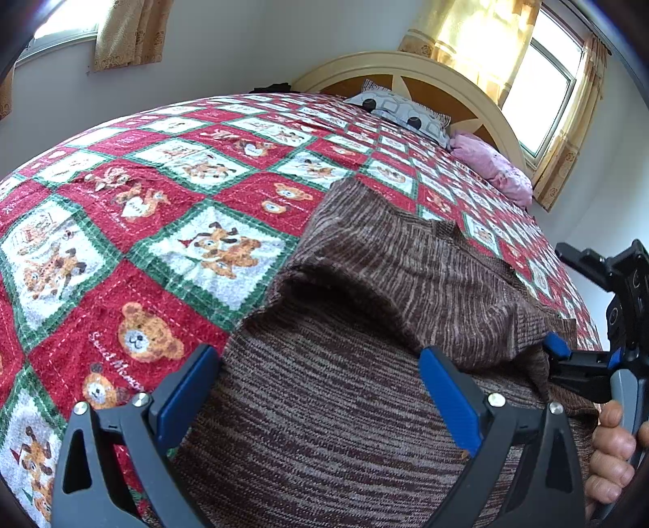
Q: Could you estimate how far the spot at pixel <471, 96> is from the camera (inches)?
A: roughly 41.1 in
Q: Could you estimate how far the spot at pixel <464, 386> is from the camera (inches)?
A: roughly 2.9 in
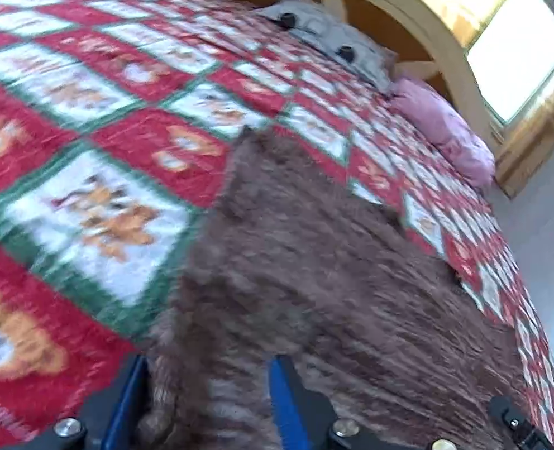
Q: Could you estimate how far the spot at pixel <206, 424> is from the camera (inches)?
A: roughly 4.1 in
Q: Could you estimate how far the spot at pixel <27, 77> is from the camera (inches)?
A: roughly 7.4 in
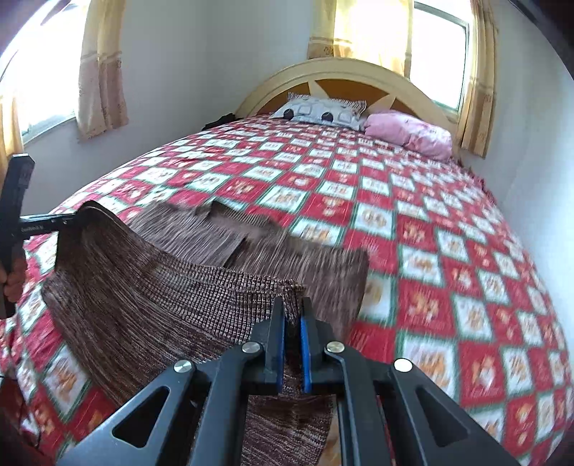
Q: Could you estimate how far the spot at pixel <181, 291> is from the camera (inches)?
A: roughly 6.1 in
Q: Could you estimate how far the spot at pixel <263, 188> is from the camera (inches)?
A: roughly 18.4 in
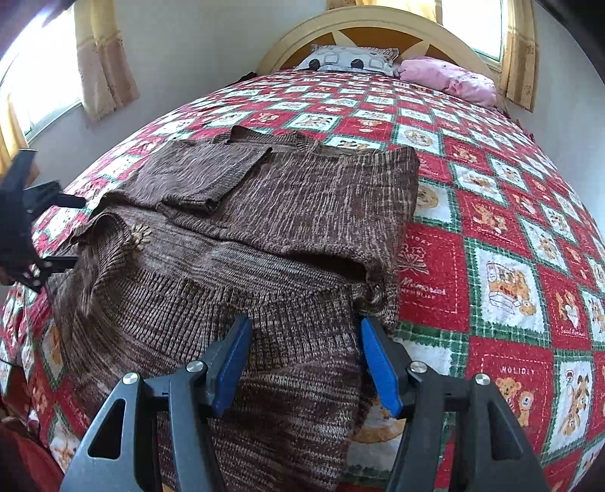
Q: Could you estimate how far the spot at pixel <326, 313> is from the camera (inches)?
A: roughly 4.8 in
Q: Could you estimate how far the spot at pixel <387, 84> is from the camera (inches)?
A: roughly 28.5 in
